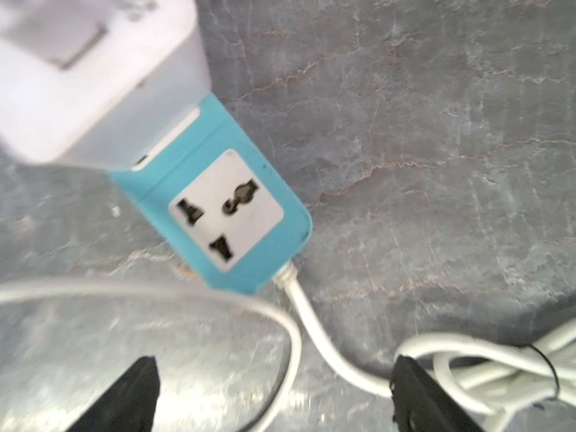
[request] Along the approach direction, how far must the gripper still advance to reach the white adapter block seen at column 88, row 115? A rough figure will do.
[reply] 7 mm
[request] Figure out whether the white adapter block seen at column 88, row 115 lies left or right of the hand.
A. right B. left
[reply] B
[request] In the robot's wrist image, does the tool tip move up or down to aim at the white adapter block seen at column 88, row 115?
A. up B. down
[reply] A
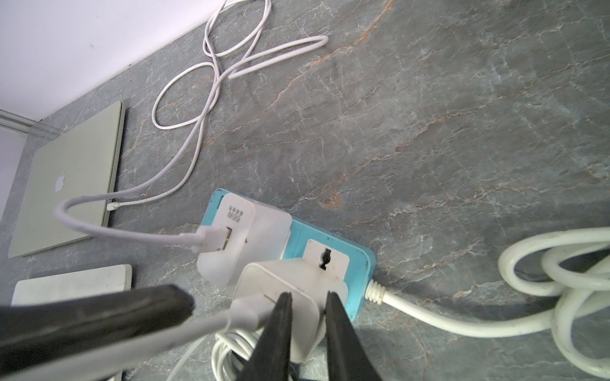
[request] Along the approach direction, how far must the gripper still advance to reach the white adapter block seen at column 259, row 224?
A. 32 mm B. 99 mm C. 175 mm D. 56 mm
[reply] D
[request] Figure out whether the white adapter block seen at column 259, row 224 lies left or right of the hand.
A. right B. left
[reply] B
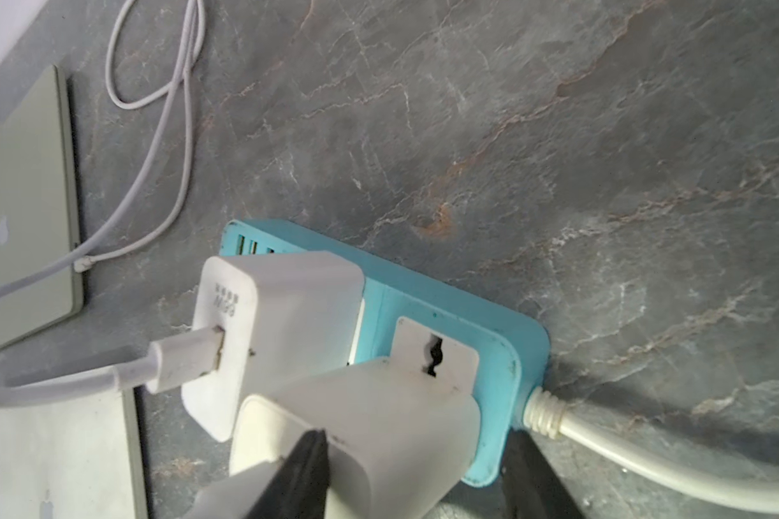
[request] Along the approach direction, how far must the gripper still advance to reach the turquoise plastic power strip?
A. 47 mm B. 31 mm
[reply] A
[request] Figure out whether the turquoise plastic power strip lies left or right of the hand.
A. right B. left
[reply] A
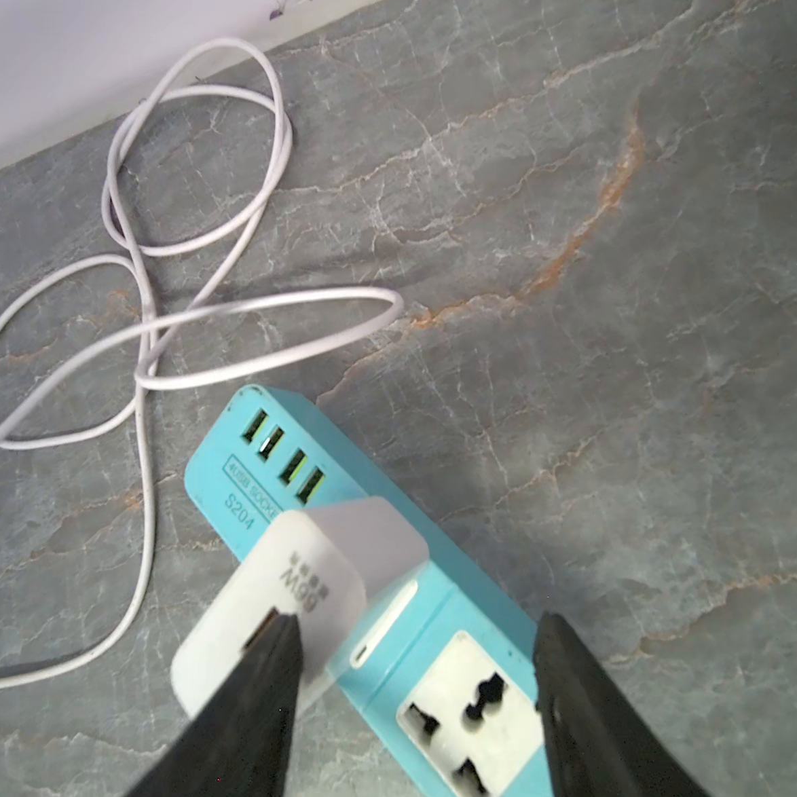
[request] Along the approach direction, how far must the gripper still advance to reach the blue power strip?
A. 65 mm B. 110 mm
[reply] A
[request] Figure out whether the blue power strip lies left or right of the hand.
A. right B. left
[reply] B
